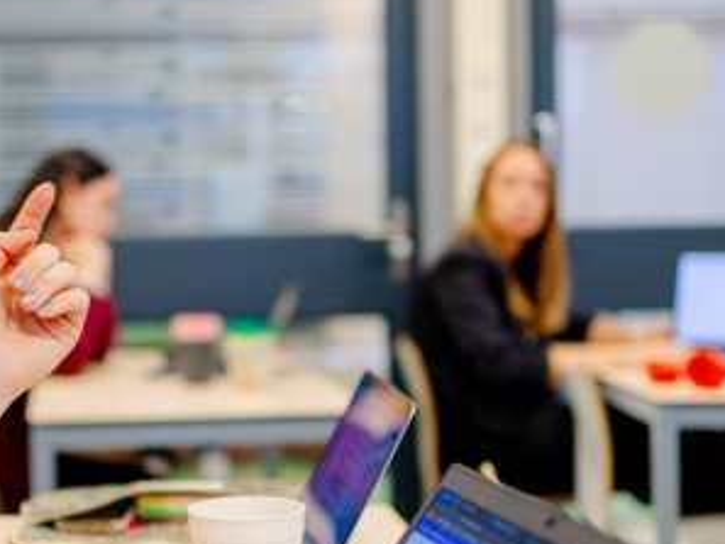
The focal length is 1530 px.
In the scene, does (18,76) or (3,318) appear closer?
(3,318)

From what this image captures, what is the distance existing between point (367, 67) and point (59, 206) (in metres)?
1.54

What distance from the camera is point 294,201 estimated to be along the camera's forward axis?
17.5 ft

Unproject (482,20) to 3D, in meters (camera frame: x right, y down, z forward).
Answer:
(0.39, -0.83, 5.11)

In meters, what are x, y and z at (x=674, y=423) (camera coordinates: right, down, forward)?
(0.69, 0.33, 3.45)

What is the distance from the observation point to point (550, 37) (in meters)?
5.14

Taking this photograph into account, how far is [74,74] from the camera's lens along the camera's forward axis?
5233 millimetres

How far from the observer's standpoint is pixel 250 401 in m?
3.57

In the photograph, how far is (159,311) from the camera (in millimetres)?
5131

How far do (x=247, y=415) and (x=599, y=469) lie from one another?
2.76 ft

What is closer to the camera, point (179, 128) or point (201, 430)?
point (201, 430)

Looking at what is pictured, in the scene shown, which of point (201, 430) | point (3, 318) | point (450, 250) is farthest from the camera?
point (450, 250)

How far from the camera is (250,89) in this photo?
5.35m

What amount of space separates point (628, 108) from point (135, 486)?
357cm

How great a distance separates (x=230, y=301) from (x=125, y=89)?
32.6 inches

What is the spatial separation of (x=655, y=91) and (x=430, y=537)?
4.37 m

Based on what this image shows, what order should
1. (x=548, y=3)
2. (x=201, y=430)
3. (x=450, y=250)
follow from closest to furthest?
(x=201, y=430) < (x=450, y=250) < (x=548, y=3)

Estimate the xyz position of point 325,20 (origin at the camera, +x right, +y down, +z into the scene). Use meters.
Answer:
(-0.13, -0.87, 5.34)

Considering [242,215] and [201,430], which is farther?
[242,215]

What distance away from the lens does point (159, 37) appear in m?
5.26

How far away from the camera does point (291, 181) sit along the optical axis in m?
5.34

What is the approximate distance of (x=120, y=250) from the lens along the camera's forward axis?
512 cm

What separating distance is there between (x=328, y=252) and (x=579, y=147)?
91 centimetres
